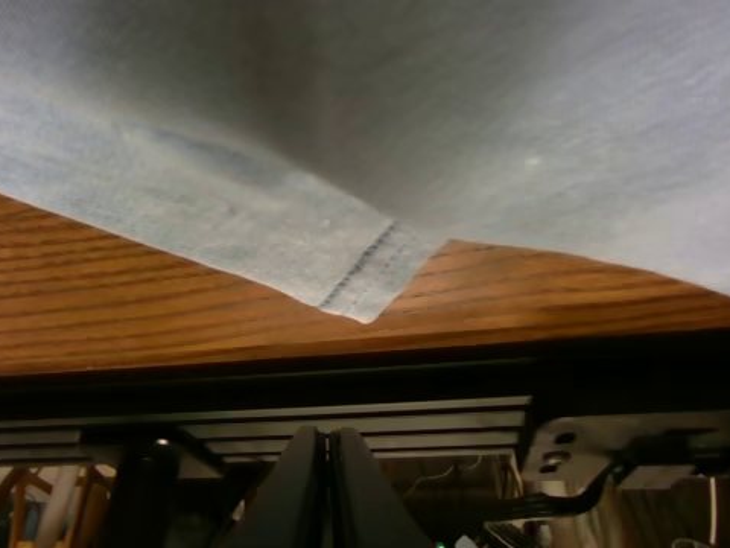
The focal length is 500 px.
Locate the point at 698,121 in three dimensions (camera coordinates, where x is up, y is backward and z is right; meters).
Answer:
(0.025, -0.085, 0.054)

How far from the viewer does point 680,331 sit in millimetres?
149

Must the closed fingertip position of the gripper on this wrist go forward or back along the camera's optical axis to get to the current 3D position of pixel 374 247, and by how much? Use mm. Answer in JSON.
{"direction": "forward", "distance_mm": 34}

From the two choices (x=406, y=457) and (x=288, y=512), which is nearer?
(x=288, y=512)

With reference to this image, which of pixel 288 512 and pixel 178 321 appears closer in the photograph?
pixel 288 512

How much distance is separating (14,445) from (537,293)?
219 millimetres

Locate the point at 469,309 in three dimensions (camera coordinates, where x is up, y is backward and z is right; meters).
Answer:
(-0.011, -0.154, 0.031)

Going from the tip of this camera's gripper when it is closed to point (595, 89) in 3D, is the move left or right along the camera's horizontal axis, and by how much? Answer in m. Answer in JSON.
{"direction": "right", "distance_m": 0.044}

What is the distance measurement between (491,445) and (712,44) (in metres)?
0.157

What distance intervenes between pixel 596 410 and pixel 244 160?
0.420 feet

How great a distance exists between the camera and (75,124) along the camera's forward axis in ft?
0.313

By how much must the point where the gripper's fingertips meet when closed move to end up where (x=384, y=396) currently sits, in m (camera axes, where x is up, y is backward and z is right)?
(-0.008, -0.076, 0.014)

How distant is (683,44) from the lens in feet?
0.250

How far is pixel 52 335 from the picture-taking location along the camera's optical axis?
167 mm

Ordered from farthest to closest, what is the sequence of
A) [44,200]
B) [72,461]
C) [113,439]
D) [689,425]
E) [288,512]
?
[72,461] > [113,439] > [689,425] > [44,200] > [288,512]

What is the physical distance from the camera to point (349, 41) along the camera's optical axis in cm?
7.5

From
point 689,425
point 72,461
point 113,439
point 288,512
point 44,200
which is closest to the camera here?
point 288,512

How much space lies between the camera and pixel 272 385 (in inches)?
6.98

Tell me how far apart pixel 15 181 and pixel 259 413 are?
0.108m

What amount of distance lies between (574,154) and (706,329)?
0.092m

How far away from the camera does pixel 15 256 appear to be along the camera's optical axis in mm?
132

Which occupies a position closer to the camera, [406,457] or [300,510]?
[300,510]

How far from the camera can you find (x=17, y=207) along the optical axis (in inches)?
4.59

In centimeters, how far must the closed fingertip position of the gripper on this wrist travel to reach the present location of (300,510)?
3.3

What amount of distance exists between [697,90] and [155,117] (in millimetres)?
92

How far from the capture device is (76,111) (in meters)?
0.091

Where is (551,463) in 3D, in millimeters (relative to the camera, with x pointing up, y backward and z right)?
(-68, -182, 66)
